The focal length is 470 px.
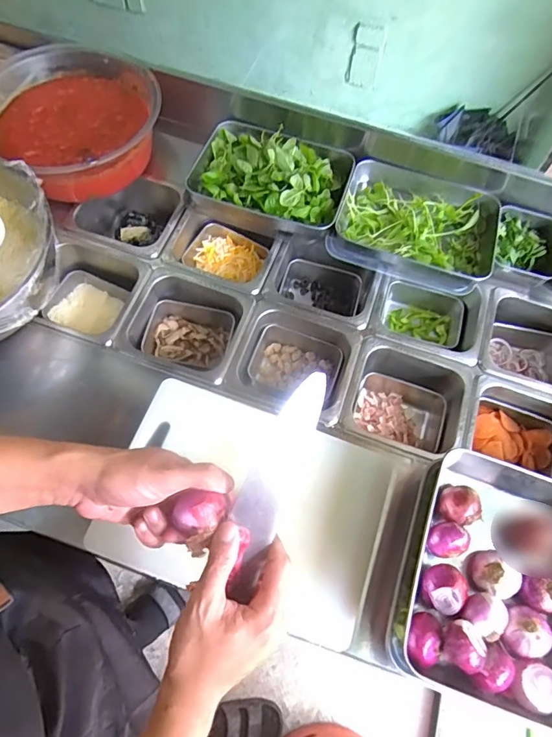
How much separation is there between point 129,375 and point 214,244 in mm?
306

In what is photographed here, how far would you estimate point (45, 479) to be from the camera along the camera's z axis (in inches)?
14.61

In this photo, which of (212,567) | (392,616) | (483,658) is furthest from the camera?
(392,616)

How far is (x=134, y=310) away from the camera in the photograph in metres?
0.71

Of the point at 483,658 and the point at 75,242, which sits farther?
the point at 75,242

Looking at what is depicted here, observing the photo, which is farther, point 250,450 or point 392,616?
point 250,450

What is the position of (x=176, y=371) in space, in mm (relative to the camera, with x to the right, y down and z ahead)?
(-146, 4, 686)

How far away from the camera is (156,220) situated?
2.899 feet

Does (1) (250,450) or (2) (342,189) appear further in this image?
(2) (342,189)

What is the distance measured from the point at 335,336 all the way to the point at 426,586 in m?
0.37

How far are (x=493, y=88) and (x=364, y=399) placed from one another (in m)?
1.63

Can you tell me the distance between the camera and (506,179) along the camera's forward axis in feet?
2.63

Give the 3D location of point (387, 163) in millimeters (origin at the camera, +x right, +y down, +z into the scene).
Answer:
(202, -370, 844)

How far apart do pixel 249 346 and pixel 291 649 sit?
36.88 inches

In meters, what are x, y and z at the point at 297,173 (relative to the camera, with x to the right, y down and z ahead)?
(0.035, -0.325, 0.779)

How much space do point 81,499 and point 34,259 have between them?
14.14 inches

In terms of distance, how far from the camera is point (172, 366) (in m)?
0.69

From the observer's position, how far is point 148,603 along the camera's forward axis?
48.80 inches

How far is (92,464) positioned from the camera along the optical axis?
376 mm

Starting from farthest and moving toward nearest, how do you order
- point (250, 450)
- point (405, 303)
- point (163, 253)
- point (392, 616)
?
point (405, 303) → point (163, 253) → point (250, 450) → point (392, 616)

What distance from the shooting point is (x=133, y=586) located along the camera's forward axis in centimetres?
128.4

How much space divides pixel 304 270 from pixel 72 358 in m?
0.43

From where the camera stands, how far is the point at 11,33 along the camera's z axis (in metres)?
0.88
